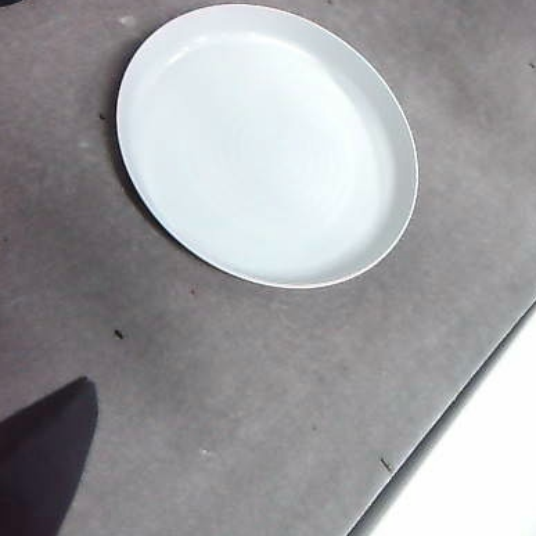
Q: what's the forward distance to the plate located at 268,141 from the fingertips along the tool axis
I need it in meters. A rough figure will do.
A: 0.28 m
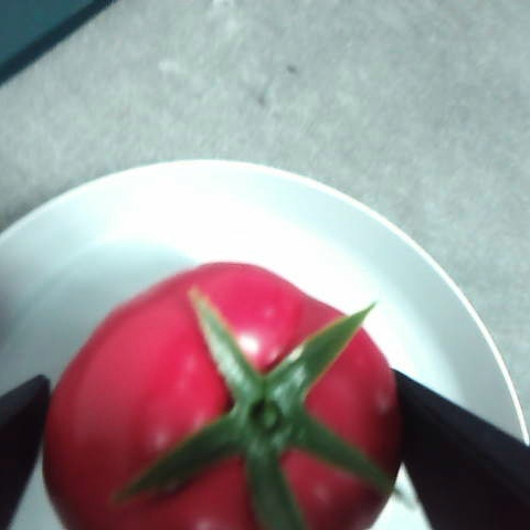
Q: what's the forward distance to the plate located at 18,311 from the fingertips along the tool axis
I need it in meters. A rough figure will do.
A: 0.04 m
